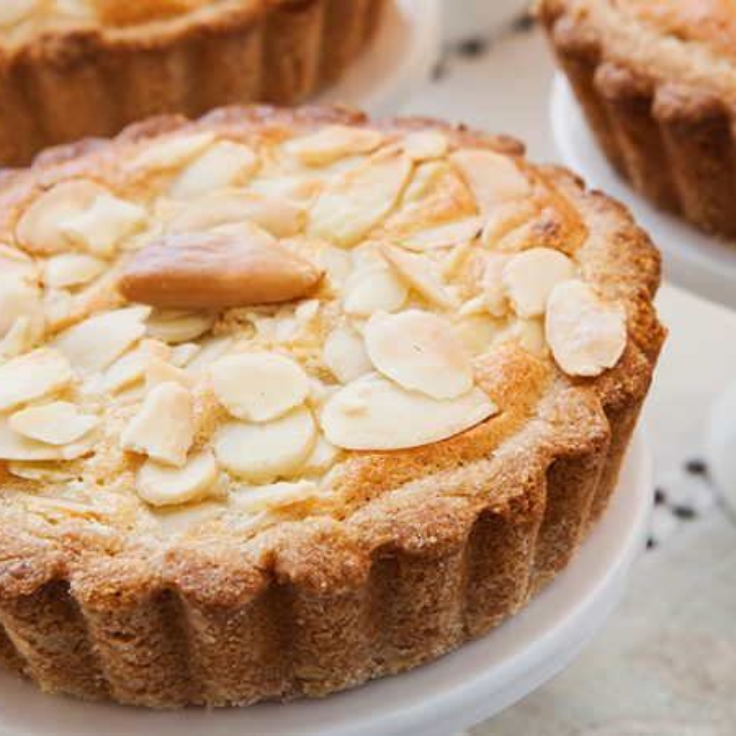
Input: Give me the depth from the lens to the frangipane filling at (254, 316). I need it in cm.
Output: Along the camera's viewing axis, the frangipane filling at (254, 316) is 28.7 cm out.
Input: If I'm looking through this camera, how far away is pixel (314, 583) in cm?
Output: From the look of it, pixel (314, 583) is 25.7 cm from the camera.
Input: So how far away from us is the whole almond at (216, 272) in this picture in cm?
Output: In camera coordinates, the whole almond at (216, 272) has a depth of 28.7 cm.
